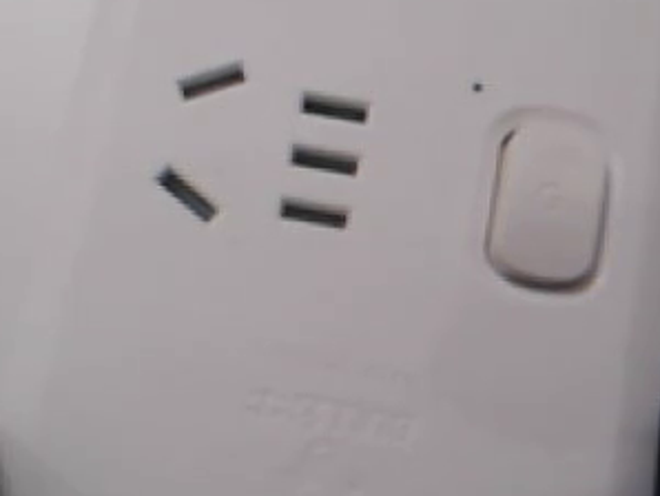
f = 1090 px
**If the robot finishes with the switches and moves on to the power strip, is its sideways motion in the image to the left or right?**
Left.

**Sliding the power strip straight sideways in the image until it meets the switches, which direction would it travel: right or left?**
Right.

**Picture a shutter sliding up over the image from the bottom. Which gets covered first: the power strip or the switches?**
The power strip.

